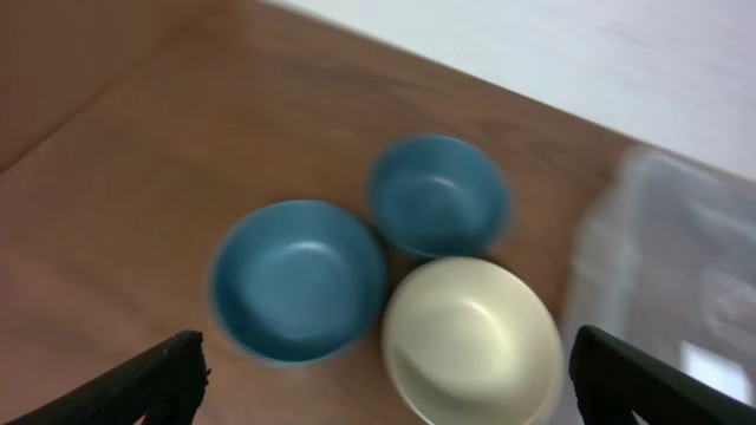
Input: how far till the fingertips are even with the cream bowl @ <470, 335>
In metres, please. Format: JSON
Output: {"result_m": 0.250}
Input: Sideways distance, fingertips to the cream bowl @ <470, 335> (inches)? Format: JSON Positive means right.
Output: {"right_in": 3.9}
